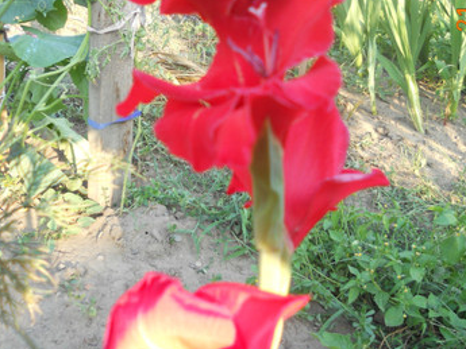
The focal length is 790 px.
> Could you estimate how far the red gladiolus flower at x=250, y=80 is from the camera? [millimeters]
Approximately 349 mm.
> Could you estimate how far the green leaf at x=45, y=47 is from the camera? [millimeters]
Approximately 921 mm.
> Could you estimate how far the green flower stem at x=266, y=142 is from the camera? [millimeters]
Approximately 356 mm.
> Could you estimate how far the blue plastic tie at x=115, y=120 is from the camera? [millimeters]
Approximately 980 mm.
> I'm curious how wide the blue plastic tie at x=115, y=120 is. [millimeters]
That'd be about 5 mm.
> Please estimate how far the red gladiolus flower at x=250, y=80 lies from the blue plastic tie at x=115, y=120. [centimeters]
~65.5 cm
